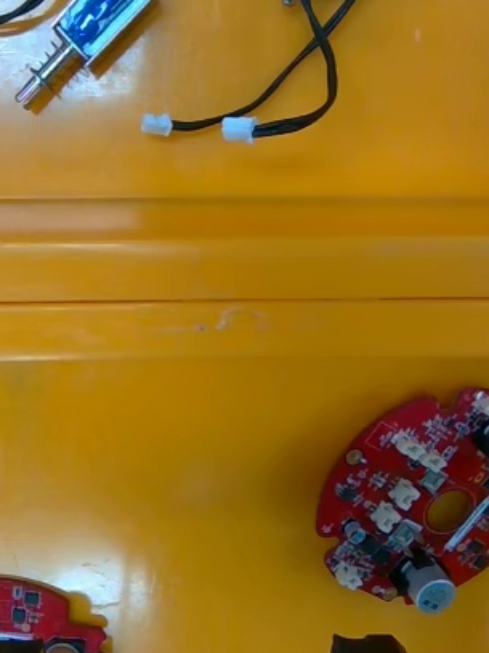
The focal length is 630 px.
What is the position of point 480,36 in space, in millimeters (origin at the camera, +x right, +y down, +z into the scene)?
(73, -90, 207)

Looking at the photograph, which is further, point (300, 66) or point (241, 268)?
point (300, 66)

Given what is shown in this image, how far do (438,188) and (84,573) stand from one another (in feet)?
0.633

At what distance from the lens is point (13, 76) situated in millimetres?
194

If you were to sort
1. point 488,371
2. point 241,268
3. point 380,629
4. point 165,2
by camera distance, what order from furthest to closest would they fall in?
1. point 380,629
2. point 488,371
3. point 165,2
4. point 241,268

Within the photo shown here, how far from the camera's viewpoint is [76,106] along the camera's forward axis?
0.651 ft

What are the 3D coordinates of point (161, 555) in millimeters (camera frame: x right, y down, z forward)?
(-33, 90, 241)

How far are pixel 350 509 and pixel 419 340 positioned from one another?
9.2 centimetres

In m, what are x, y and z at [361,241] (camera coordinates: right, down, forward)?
(0.028, -0.020, 0.154)

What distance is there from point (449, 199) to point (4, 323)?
150 mm

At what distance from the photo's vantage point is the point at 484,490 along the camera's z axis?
0.243 m

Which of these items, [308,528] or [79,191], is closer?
[79,191]

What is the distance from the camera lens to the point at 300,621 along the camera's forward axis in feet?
0.841

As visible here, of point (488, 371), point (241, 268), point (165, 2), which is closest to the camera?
point (241, 268)

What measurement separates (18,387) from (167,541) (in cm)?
8.3

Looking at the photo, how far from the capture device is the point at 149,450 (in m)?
0.228

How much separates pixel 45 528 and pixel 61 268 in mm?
129

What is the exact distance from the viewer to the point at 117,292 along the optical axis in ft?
0.495

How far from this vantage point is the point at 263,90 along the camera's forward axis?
0.204 m

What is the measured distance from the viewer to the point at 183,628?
251 mm

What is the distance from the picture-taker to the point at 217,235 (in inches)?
6.24

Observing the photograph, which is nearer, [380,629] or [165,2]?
[165,2]

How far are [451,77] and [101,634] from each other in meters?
0.241
